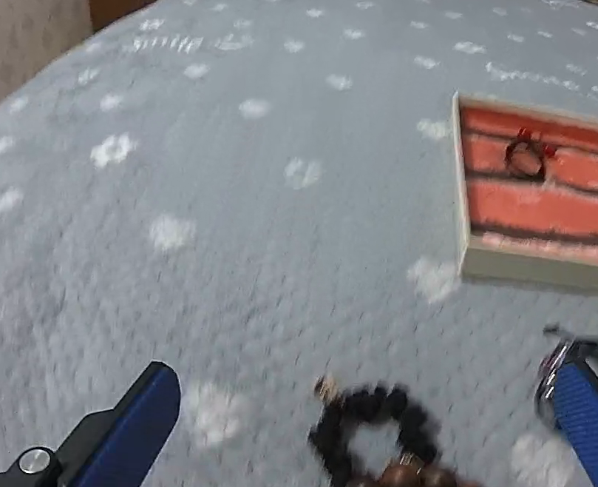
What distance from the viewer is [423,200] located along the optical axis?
38.0 centimetres

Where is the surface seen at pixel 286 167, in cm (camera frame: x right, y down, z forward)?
(-1.2, -6.9, 41.6)

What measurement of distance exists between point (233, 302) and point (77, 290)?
0.12 metres

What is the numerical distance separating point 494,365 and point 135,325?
232 millimetres

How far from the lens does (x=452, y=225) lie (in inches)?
14.00

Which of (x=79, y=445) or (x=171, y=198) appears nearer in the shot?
(x=79, y=445)

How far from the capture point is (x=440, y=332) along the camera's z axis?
282 millimetres

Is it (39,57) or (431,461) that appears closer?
(431,461)

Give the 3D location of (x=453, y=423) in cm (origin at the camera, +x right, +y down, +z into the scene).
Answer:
(8.5, 10.3, 23.5)

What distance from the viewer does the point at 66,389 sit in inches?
9.82

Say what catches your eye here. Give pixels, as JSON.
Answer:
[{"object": "black cord bracelet", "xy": [525, 158]}, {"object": "black bead bracelet", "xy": [372, 429]}]

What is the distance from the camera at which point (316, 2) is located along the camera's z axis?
0.88 m

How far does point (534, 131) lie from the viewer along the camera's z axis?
17.82 inches

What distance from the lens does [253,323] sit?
0.29 m

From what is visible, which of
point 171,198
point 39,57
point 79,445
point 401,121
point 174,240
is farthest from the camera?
point 39,57

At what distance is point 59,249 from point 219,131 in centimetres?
21.0

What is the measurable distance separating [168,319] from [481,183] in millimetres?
290

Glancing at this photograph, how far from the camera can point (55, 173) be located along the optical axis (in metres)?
0.42
